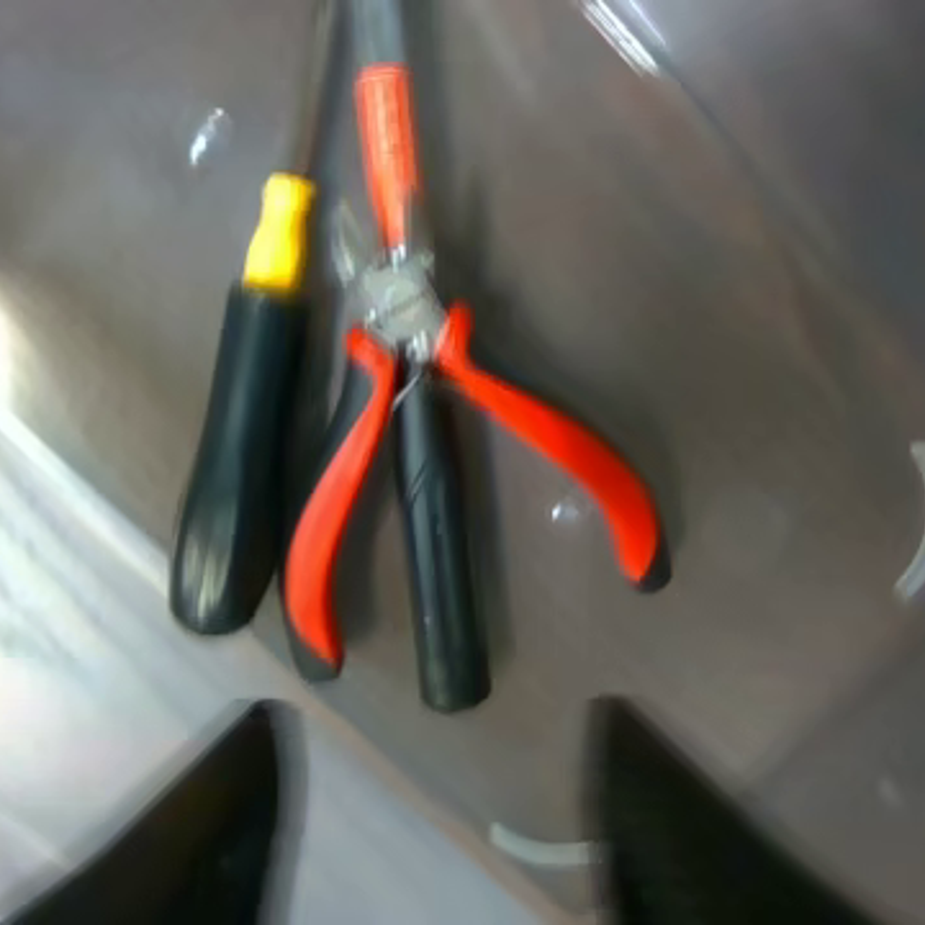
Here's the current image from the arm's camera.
[INFO] gripper advance to level with the screwdriver: 8.7 cm.
[INFO] the screwdriver lateral offset: 4.2 cm to the left.
